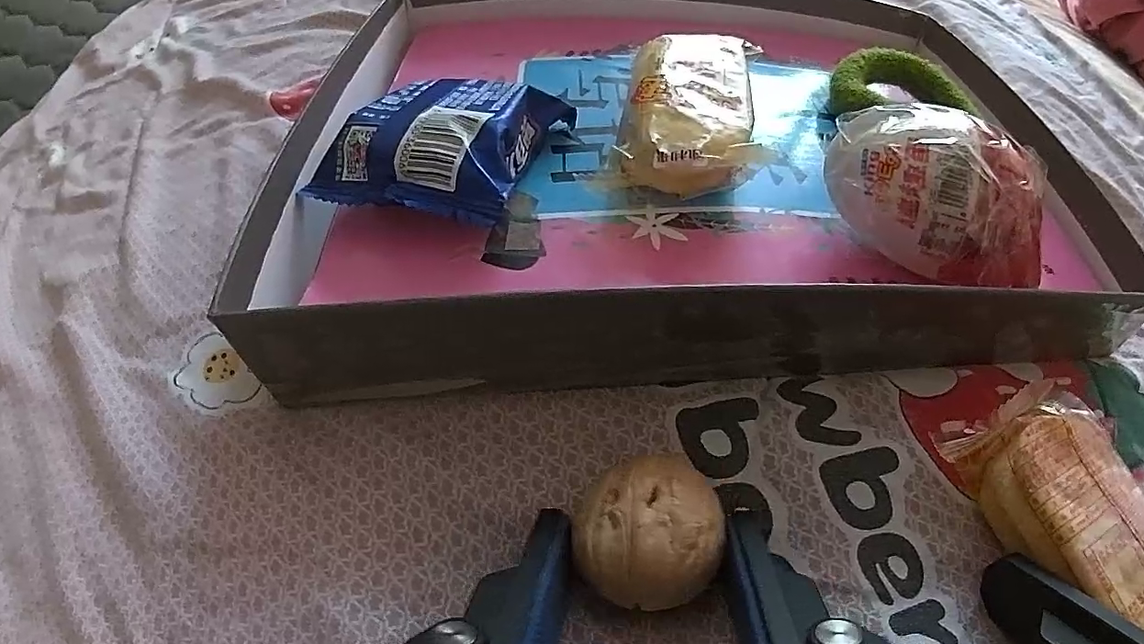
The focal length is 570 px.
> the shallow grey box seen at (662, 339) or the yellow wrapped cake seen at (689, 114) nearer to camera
the shallow grey box
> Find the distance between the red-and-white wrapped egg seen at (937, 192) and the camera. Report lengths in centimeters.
13.6 centimeters
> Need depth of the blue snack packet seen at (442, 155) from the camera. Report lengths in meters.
0.144 meters
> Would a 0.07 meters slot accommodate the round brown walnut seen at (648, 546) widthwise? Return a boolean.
true
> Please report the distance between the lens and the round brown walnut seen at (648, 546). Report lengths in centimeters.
10.5 centimeters
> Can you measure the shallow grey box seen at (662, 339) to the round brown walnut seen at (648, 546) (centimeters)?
4.8 centimeters
